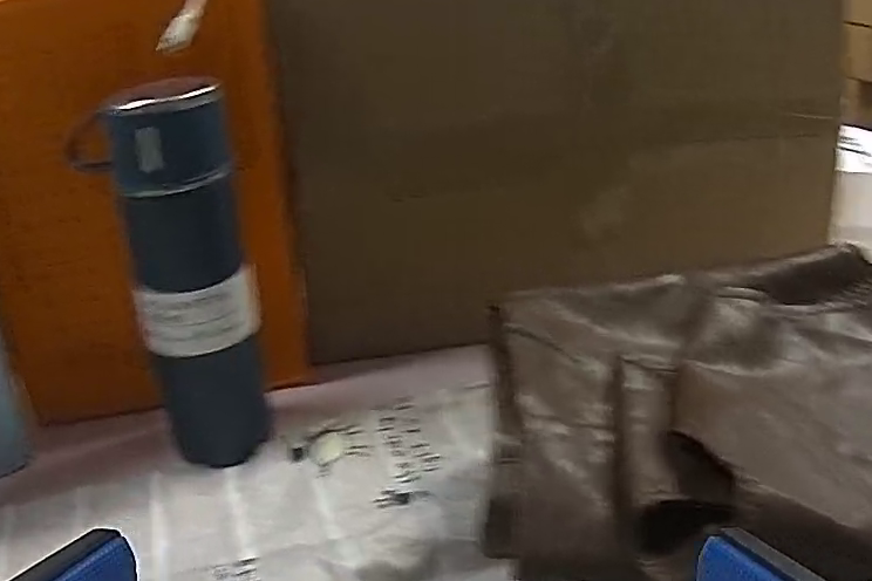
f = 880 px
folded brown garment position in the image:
(782, 416)
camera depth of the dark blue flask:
18.3 inches
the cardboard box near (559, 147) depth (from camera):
22.5 inches
